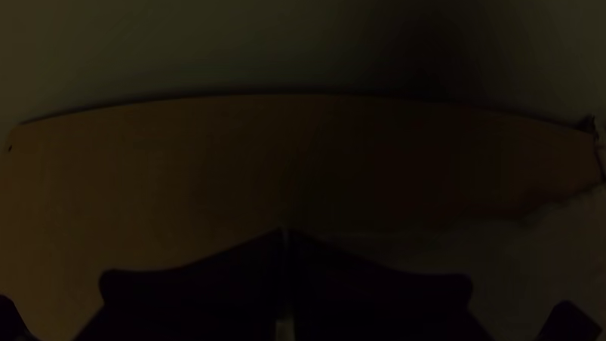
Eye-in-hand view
distance camera the surface at (203, 69)
Report lengths in millimetres. Just the number.
152

distance camera the surface at (96, 265)
Report lengths in millimetres. Just the number.
103

distance camera the surface at (475, 243)
Report lengths in millimetres. Just the number.
109

